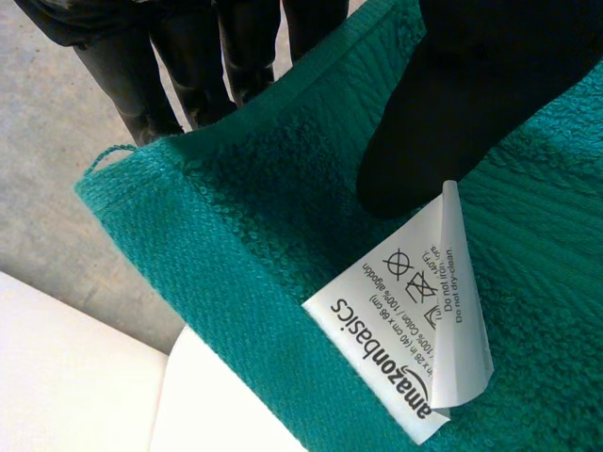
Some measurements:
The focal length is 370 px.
Of the spot at pixel 2,147 and the spot at pixel 143,348, the lower depth value goes to the spot at pixel 2,147.
Of the spot at pixel 208,378 and the spot at pixel 76,107, the one sitting further away is the spot at pixel 76,107.
The scene depth at the spot at pixel 105,104 is 46.9 cm.
The camera is separated from the spot at pixel 50,290 by 50.7 cm.
The estimated depth of the spot at pixel 49,311 from the camera is 47.0 cm.
Measured point to point, the spot at pixel 2,147 and the spot at pixel 49,311 are 21.3 cm apart.
